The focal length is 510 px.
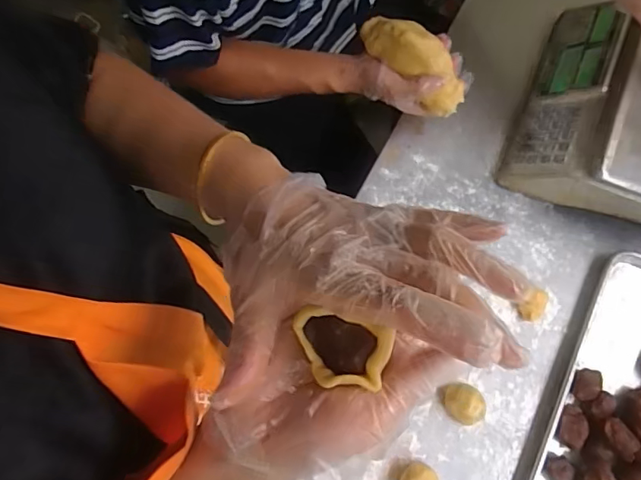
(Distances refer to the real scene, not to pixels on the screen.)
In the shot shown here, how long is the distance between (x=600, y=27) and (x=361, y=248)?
729 mm

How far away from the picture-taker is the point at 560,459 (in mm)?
685

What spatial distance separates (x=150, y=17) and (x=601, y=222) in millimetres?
688

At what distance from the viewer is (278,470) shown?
273 millimetres

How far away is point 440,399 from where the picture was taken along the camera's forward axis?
71.1cm

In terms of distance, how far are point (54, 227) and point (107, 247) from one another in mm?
32

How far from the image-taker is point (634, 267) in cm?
75.1

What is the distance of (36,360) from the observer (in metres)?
0.281

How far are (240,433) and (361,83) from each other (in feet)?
1.940

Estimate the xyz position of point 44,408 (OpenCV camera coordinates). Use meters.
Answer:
(-0.149, 0.091, 0.276)

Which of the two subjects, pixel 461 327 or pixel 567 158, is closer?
pixel 461 327

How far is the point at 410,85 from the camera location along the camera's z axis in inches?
28.25

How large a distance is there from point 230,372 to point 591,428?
59.1 cm

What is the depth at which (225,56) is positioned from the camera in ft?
2.415

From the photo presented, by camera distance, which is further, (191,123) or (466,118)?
(466,118)

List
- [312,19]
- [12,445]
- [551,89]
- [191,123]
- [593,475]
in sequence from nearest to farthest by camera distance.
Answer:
[12,445], [191,123], [593,475], [551,89], [312,19]

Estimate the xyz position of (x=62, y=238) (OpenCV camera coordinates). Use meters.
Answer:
(-0.146, -0.001, 0.288)

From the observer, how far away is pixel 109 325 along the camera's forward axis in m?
0.313

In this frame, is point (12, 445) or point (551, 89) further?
point (551, 89)

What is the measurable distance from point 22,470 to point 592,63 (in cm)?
84.9

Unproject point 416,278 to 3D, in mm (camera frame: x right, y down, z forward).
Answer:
(49, 20, 262)

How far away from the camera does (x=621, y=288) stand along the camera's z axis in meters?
0.743

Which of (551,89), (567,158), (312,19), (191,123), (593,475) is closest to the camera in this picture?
(191,123)
